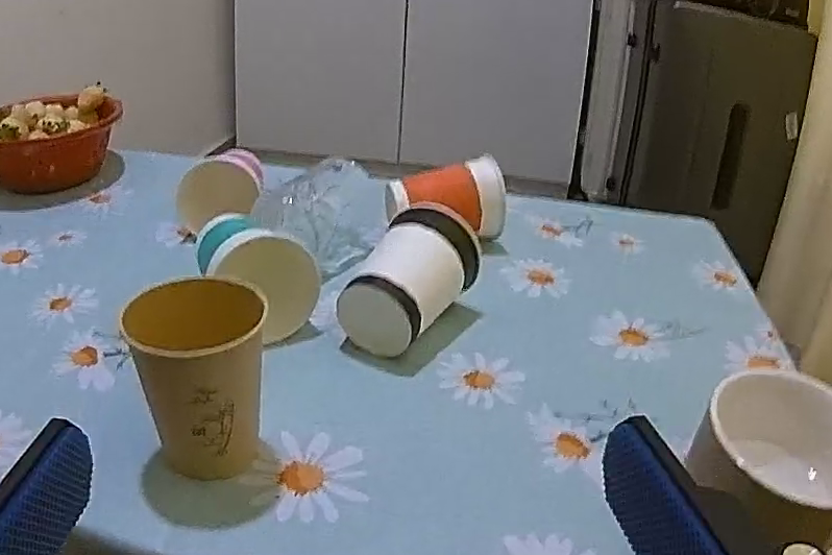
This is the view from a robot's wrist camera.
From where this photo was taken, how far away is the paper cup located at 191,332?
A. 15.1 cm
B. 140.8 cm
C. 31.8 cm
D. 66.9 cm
C

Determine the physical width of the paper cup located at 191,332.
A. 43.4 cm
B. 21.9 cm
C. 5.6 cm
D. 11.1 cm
C

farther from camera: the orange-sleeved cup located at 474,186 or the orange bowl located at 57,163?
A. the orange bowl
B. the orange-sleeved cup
A

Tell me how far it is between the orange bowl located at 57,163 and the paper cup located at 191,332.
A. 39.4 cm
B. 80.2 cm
A

